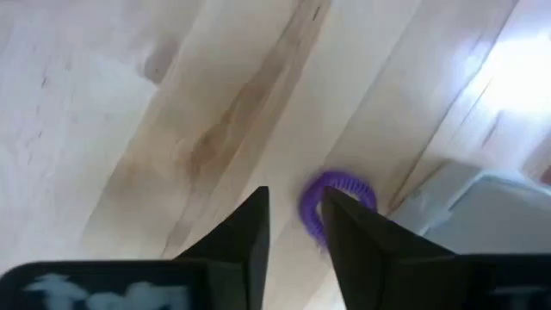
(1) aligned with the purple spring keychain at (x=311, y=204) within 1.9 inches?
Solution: yes
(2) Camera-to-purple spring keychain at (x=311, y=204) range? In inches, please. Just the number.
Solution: 6
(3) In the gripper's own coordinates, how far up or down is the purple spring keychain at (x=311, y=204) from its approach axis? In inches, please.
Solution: down 1
